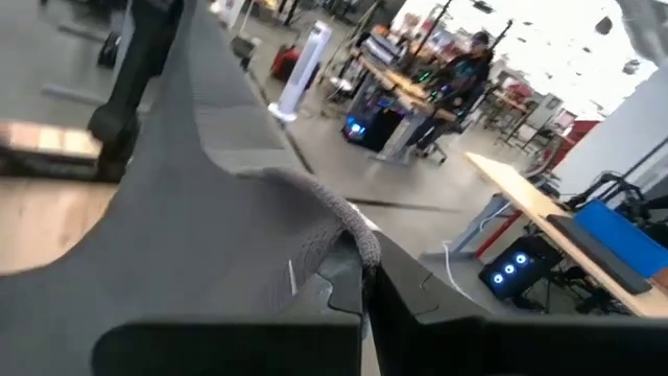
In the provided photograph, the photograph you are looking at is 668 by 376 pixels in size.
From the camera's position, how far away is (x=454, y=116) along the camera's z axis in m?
3.634

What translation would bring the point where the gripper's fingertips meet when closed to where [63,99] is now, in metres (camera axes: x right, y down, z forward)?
(-1.598, -0.539, 1.870)

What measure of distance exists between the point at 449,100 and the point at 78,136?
3.418 meters

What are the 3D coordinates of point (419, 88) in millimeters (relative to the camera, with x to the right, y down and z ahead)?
(929, -1062, 3601)

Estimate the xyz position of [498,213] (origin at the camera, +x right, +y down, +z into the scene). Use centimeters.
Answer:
(129.4, 19.9, 262.0)

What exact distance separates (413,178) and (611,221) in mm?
1842

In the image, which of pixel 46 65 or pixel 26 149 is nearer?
pixel 26 149

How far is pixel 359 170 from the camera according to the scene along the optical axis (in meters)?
3.276

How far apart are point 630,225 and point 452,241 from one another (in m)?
1.239

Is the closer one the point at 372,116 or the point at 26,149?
the point at 26,149

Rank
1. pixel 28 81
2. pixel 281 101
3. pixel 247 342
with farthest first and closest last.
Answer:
pixel 281 101 > pixel 28 81 > pixel 247 342

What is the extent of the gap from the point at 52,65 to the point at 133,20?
219.9cm

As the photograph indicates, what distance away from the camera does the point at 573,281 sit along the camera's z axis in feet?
10.895

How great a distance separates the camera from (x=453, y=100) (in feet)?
11.799

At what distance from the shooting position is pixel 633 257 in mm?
2172

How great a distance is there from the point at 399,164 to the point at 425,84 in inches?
36.08

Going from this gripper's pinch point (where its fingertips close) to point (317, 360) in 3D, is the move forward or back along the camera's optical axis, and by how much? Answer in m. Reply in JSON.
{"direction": "back", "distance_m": 0.074}

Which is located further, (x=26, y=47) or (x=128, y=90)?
(x=26, y=47)

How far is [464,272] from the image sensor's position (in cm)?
275.9

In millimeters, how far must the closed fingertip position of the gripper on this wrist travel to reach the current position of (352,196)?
2723

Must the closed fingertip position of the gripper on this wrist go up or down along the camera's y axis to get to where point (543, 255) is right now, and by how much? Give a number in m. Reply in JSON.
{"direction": "down", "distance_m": 0.489}

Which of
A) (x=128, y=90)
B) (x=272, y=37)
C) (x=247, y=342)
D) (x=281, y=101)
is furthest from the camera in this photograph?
(x=272, y=37)

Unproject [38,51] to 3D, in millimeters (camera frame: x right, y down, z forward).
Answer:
(-1930, -894, 2203)

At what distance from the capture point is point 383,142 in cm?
377.3

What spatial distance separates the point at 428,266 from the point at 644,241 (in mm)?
1362

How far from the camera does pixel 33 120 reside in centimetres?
177.7

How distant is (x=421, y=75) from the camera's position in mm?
3652
